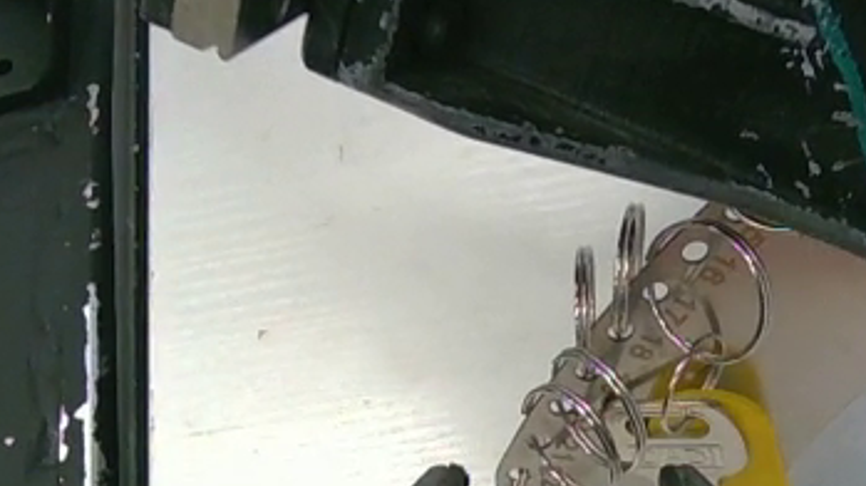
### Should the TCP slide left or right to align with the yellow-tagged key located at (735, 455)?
right

